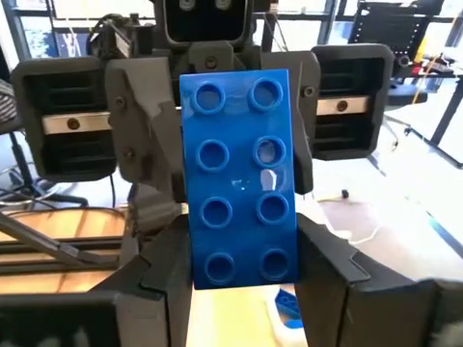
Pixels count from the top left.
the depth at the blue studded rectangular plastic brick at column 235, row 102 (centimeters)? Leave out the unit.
9.2
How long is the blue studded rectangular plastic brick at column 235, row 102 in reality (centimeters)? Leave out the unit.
6.3
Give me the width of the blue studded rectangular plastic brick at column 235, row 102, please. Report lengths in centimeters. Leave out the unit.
3.2
